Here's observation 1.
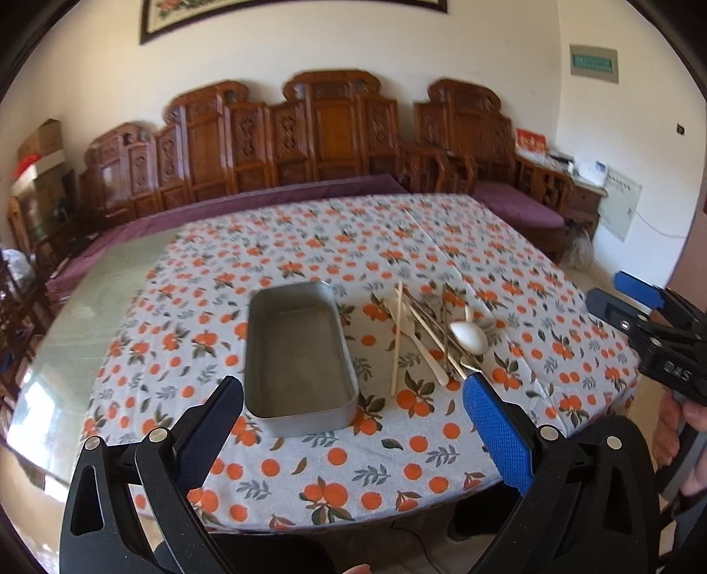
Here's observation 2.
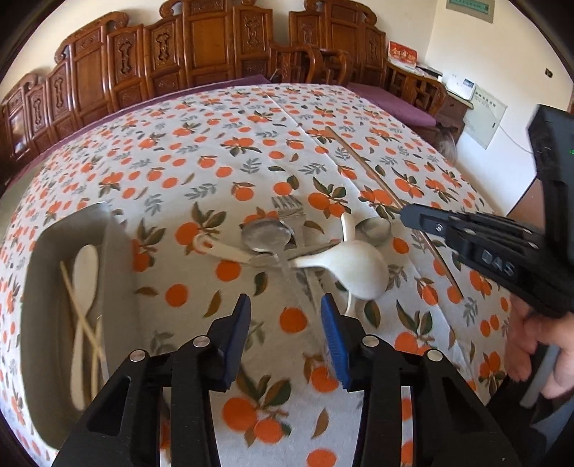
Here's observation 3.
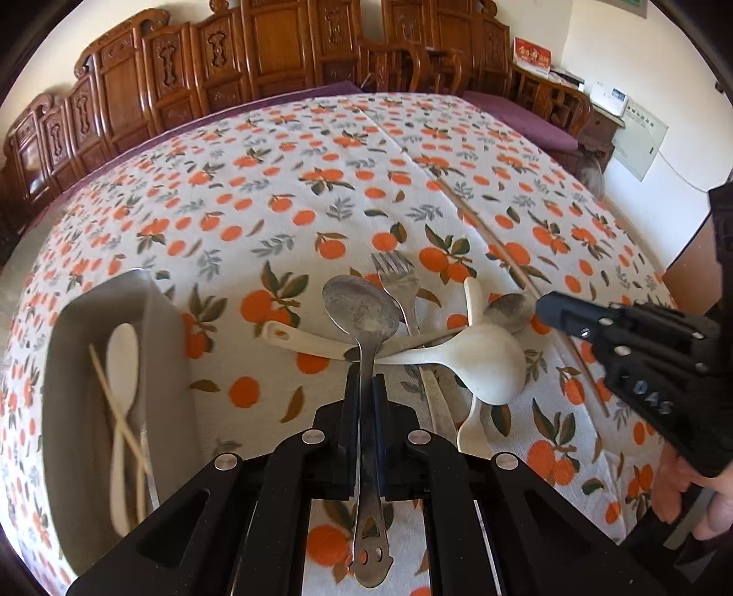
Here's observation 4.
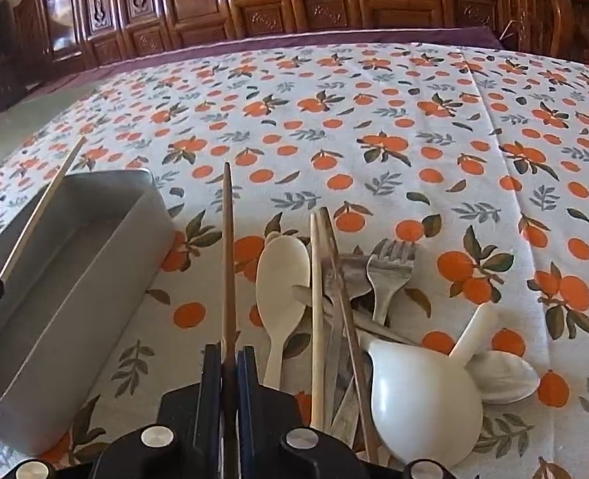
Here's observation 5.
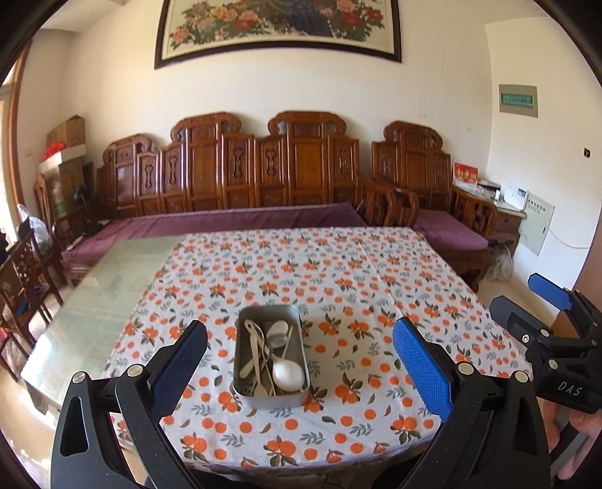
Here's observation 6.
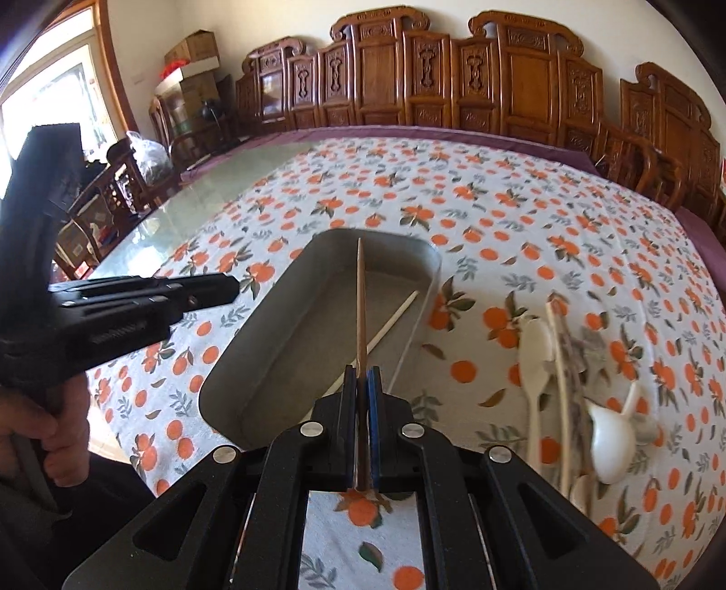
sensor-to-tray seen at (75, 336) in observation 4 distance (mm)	190
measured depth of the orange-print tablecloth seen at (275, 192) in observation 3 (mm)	268
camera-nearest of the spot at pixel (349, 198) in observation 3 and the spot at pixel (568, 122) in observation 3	spot at pixel (349, 198) in observation 3
